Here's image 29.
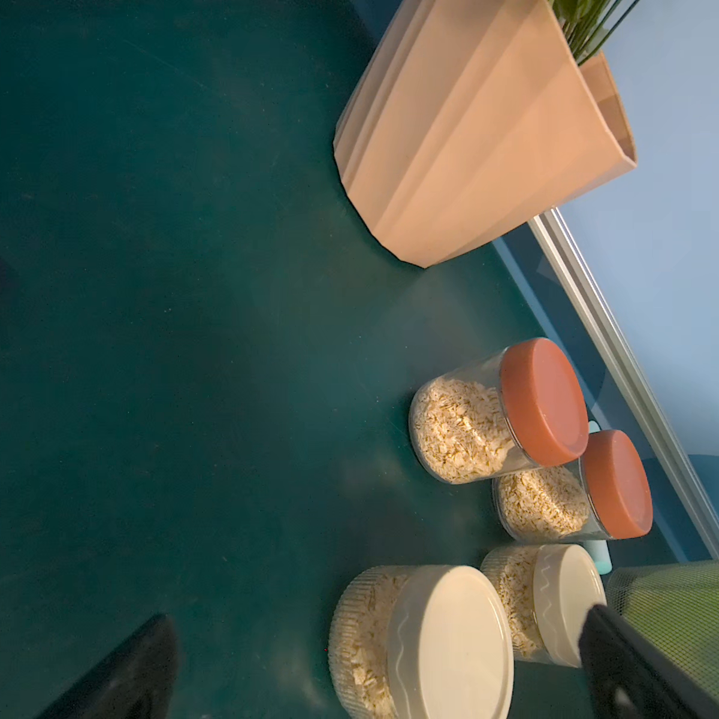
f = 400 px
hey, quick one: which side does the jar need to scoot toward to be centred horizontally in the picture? left
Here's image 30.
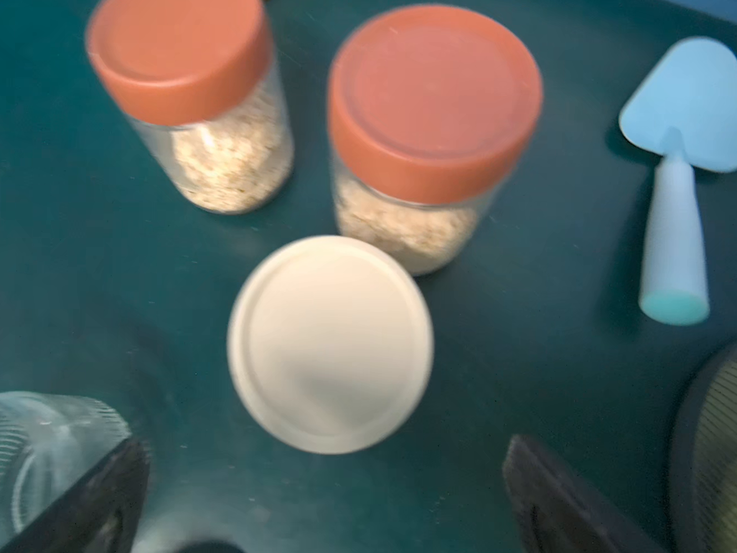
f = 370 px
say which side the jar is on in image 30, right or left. left
